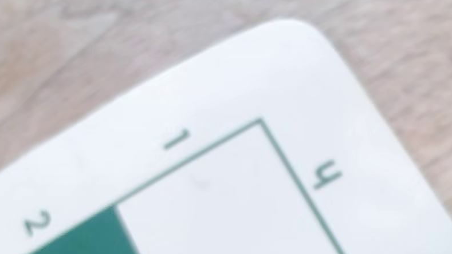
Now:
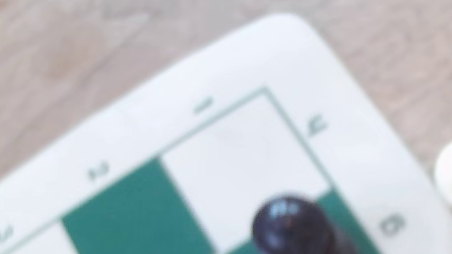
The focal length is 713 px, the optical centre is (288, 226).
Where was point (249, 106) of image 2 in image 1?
[237, 142]
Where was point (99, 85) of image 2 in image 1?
[46, 106]
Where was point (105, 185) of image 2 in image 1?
[44, 240]
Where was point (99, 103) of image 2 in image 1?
[44, 130]
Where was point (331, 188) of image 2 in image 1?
out of view
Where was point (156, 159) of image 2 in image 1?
[111, 210]
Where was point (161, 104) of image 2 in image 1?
[121, 135]
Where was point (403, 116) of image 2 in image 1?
[443, 166]
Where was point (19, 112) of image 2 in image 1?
out of view
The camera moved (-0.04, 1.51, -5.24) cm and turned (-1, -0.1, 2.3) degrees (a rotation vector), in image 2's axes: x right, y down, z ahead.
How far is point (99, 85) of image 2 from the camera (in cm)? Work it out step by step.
In image 1: (46, 106)
Lens distortion: too large to triangulate
Depth ≈ 21.6 cm
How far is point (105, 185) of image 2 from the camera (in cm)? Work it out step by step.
In image 1: (44, 240)
Lens distortion: too large to triangulate
Depth ≈ 20.7 cm
